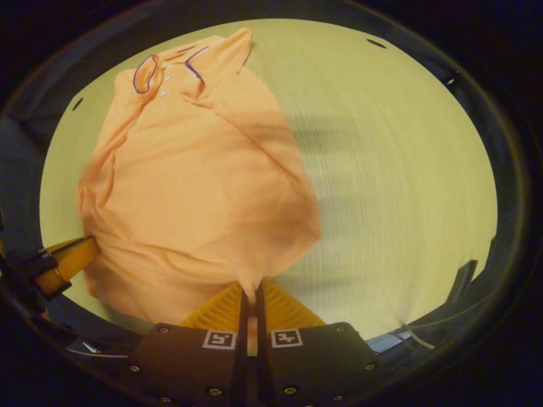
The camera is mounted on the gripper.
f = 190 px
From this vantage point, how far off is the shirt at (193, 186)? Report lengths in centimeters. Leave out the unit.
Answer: 14.9
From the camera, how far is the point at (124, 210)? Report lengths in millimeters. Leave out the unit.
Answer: 146
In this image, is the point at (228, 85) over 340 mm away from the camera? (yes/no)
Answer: No
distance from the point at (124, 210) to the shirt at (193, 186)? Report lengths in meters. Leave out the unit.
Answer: 0.089
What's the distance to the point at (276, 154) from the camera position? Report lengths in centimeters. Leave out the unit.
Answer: 14.8
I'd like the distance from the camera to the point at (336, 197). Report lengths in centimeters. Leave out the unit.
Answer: 15.0
